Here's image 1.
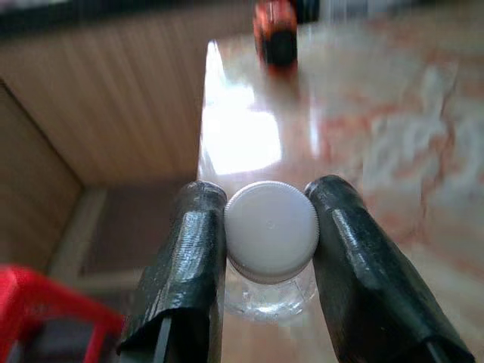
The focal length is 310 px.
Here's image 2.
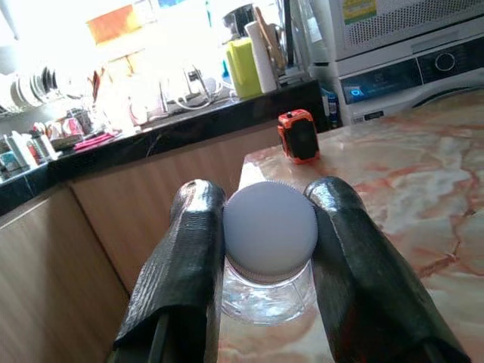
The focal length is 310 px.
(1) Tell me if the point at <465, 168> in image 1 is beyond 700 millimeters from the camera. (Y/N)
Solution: N
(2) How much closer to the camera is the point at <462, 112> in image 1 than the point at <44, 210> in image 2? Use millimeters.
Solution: 670
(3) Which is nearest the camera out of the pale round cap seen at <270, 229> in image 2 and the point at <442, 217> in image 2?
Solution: pale round cap seen at <270, 229> in image 2
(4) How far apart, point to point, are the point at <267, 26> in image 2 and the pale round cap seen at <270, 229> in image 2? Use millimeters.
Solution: 1021
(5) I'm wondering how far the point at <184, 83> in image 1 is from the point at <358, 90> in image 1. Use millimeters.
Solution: 697
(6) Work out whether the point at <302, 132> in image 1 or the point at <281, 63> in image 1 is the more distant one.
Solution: point at <281, 63> in image 1
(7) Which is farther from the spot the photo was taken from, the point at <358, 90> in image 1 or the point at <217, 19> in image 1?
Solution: point at <217, 19> in image 1
